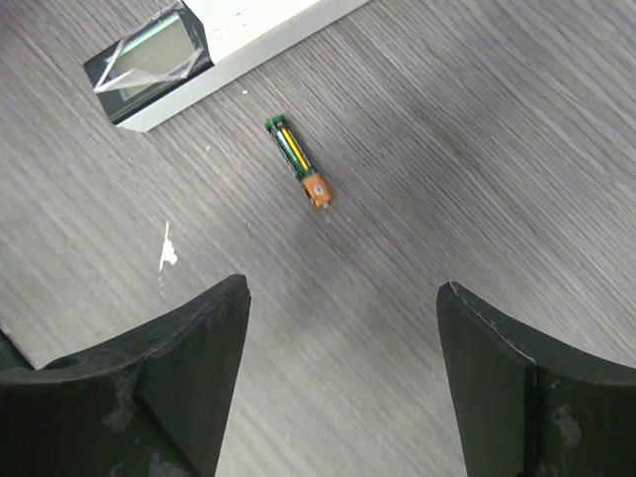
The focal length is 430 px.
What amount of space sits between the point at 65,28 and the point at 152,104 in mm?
76

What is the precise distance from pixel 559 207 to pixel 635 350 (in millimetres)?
66

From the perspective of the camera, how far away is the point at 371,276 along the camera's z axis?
187 millimetres

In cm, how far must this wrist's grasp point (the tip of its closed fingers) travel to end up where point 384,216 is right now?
4.8

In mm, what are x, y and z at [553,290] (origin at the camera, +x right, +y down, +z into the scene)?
(97, 21, 169)

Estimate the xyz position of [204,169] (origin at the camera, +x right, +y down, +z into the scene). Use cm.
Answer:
(-5.2, -3.2, 20.1)

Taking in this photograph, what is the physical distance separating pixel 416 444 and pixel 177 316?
0.134 m

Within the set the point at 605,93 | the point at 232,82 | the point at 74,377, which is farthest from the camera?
the point at 232,82

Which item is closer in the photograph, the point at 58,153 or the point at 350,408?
the point at 350,408

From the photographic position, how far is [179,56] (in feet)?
0.561

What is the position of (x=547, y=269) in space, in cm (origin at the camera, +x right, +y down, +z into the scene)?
(9.4, 1.3, 16.9)

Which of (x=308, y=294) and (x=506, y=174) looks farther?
(x=308, y=294)

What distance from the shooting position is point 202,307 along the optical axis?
11.4 cm

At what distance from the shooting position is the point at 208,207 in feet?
0.664

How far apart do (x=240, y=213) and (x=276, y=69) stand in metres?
0.065

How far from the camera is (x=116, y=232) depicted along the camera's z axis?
0.215m

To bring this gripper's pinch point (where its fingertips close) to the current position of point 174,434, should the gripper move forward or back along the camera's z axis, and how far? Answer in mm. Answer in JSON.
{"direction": "back", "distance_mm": 61}

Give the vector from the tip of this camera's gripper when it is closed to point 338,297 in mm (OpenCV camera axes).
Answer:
(1, 9, 42)

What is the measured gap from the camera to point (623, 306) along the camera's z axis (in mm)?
163

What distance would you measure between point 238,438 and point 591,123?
0.209 m

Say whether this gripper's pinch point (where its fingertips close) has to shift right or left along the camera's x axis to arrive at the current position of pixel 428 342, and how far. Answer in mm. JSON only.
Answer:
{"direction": "right", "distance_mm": 40}

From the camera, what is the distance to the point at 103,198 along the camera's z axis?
215 millimetres

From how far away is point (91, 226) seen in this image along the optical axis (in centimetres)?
21.8

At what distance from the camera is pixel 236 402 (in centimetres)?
20.7

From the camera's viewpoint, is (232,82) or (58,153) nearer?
(232,82)

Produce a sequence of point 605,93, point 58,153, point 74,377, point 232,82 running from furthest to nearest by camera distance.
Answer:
point 58,153 → point 232,82 → point 605,93 → point 74,377

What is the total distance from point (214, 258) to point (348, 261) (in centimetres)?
6.3
